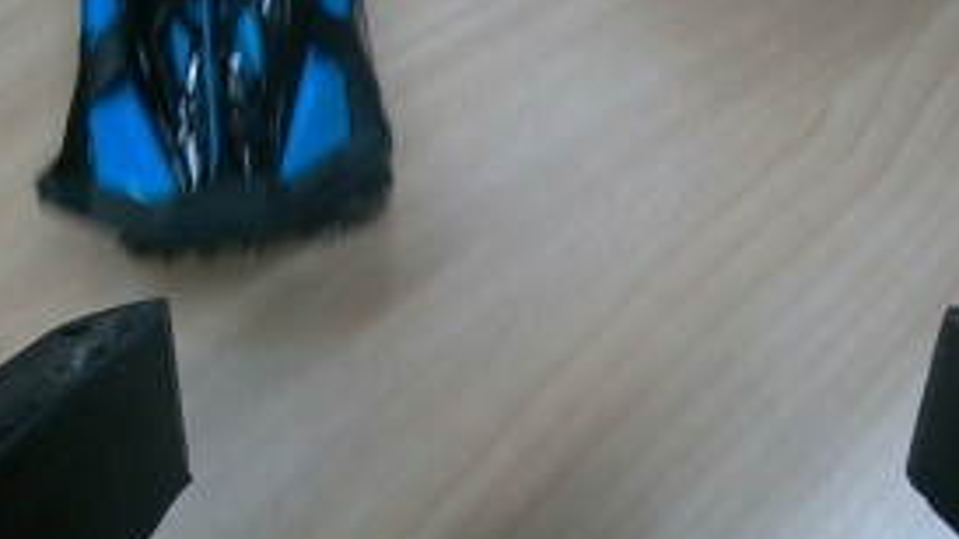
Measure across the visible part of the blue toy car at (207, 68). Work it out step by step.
Real size ~ 6.3 cm
Edge pixels: (78, 68), (372, 68)
Size in pixels = 372 - 78 = 294 px
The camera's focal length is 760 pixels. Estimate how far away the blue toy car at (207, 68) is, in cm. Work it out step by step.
Distance = focal length * real size / size in pixels = 760 * 6.3 / 294 = 16.3 cm
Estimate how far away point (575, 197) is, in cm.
18.0
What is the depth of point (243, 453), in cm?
15.7
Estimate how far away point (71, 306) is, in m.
0.169
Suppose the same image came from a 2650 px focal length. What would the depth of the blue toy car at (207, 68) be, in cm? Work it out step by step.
Distance = focal length * real size / size in pixels = 2650 * 6.3 / 294 = 56.8 cm
